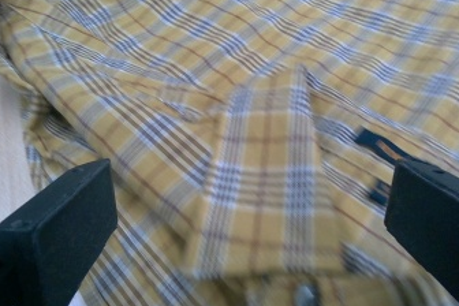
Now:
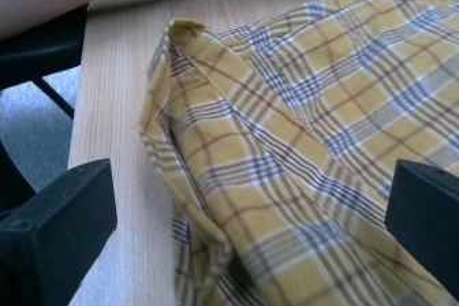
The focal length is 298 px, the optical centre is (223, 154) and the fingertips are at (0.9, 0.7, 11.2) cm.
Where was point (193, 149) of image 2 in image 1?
[17, 55]
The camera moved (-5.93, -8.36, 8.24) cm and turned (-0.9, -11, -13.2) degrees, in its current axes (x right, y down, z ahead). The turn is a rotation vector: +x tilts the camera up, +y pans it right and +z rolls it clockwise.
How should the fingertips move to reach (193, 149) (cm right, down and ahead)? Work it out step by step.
Same point in image 1: (17, 55)
Lens distortion: small
Without the rotation = (17, 55) rotated by (0.9, 11, 13.2) degrees = (116, 25)
Parallax in y = 25 - 149 = -124 px
Pixels from centre = 25 - 154 = -129 px
Depth = (focal length * move down - pixels from centre * move ahead) / parallax = (298 * (-8.36) - (-129) * 8.24) / (-124) = (-2491.28 - (-1062.96)) / (-124) = -1428.32 / (-124) = 11.5 cm
Right of the camera = (x - centre x) * depth / focal length = (193 - 223) * 11.5 / 298 = -1.2 cm
Down from the camera = (y - centre y) * depth / focal length = (149 - 154) * 11.5 / 298 = -0.2 cm
From the fingertips = (right, down, depth) - fingertips = (-1.2, -0.2, 11.5) - (0.9, 0.7, 11.2) = (-2.1, -0.9, 0.3) cm
Between the fingers? maybe
